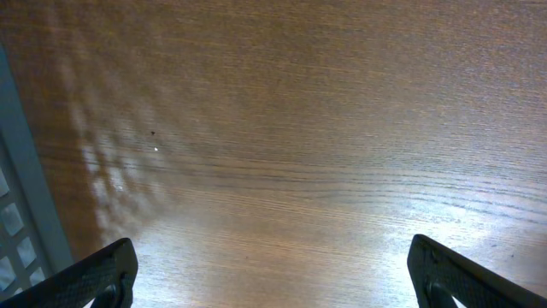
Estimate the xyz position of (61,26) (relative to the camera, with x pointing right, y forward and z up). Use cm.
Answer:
(-16.7, 21.6, 10.1)

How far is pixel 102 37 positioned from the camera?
0.22m

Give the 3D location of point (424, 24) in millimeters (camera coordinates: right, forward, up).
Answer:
(104, 192, 91)

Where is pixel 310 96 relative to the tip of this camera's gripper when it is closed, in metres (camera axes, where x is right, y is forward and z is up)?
(0.029, 0.124, 0.080)

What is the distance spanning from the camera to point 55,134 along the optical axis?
255 millimetres

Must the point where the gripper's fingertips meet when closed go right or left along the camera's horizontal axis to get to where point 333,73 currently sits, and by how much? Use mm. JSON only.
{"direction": "right", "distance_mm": 46}

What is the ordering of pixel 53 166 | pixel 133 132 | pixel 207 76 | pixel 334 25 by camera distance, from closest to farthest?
pixel 334 25, pixel 207 76, pixel 133 132, pixel 53 166

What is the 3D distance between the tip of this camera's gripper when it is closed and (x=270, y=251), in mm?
202

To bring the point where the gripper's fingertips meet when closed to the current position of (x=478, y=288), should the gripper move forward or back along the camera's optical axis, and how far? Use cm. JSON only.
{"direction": "back", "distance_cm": 3.0}

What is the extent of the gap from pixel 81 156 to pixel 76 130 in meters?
0.03

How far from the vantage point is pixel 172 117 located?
238 millimetres

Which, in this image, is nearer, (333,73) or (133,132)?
(333,73)

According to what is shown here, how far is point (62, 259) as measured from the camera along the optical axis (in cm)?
30.0

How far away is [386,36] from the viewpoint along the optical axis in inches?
7.75

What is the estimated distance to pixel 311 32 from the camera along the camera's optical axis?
201 millimetres

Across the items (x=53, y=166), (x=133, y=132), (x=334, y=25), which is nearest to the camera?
(x=334, y=25)

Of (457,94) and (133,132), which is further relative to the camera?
(133,132)

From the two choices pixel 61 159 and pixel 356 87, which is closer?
pixel 356 87

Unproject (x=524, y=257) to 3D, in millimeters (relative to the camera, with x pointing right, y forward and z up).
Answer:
(236, 260, -97)

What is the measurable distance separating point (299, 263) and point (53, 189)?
0.869 ft

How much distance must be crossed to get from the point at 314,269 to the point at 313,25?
9.15 inches

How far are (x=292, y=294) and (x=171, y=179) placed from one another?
18.4cm

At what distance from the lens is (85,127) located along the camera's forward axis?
0.25m

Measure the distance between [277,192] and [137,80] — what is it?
154 mm

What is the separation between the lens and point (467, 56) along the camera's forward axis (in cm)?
19.7

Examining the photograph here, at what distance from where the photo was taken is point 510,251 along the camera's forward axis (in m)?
0.26

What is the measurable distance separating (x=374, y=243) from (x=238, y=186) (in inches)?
5.67
